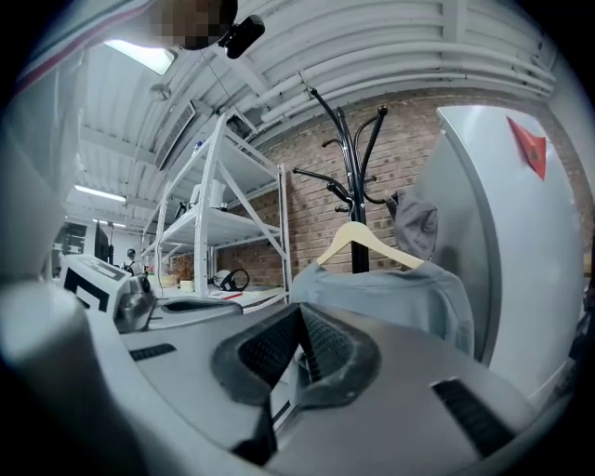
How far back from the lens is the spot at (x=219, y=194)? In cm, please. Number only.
79.3

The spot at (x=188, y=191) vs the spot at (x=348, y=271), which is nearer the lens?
spot at (x=348, y=271)

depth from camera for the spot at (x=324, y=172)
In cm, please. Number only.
102.4

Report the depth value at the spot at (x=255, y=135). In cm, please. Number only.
129.5

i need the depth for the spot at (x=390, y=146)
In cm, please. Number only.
79.5

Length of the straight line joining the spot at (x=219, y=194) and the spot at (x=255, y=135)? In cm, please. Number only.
96.8

